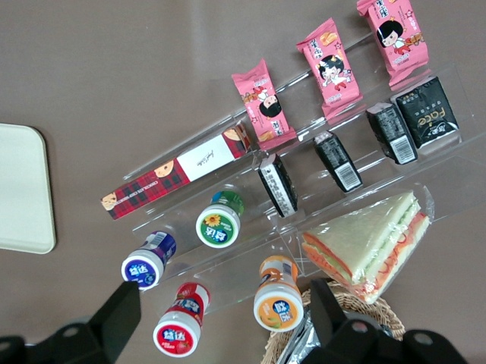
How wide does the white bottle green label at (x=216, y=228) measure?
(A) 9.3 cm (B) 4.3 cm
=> (B)
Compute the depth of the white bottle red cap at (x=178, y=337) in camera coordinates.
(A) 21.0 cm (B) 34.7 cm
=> (B)
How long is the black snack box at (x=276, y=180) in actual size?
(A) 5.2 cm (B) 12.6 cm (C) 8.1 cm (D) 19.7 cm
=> (C)
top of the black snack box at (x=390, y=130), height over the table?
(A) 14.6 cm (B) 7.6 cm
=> (A)
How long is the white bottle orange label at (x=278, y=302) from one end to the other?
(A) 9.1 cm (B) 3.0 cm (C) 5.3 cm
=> (A)
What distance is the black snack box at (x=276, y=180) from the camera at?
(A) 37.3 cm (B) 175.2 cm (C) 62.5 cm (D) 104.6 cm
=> (A)
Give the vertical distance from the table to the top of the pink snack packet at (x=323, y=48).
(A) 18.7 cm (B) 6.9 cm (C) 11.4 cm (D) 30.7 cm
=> (B)
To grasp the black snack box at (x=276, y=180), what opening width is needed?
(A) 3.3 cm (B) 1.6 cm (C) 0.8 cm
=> (A)
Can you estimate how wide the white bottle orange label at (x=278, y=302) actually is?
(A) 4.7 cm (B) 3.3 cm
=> (A)
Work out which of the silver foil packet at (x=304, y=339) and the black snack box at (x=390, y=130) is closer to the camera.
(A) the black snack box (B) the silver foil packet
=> (A)
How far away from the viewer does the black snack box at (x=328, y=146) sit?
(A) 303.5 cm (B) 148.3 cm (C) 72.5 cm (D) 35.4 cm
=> (D)
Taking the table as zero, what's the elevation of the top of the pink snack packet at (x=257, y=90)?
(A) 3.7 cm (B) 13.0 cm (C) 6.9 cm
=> (C)
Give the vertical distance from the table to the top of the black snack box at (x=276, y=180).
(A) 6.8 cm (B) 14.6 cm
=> (B)
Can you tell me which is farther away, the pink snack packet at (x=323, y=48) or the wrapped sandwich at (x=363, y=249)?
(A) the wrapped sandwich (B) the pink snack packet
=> (B)
